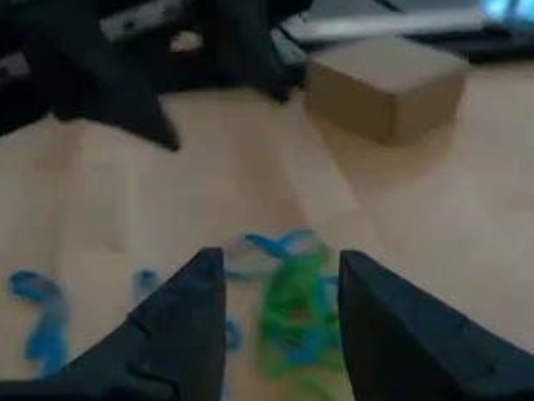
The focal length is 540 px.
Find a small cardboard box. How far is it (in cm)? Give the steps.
Location: (387, 81)
Endpoints: (310, 64), (454, 110)
Apparent span = sqrt((454 - 310)**2 + (110 - 64)**2) = 151 px
Physical span ~ 14.0 cm
Depth = focal length * physical span / apparent span = 540 * 14.0 / 151 = 50.1 cm
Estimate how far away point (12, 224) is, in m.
0.400
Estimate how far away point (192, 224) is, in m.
0.393
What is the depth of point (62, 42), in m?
0.219
